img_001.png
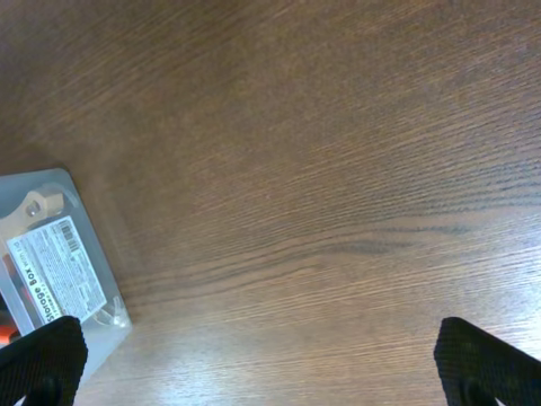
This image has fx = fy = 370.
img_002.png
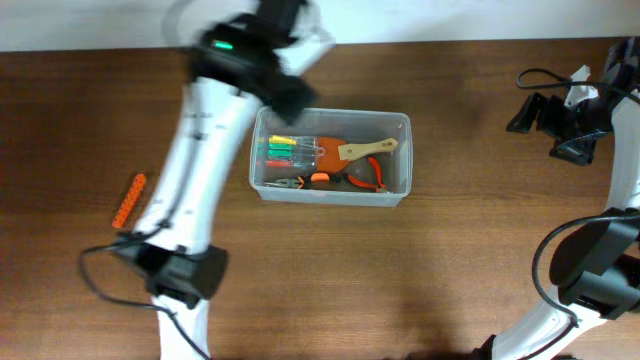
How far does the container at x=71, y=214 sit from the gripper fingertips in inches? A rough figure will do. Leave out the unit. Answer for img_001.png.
10
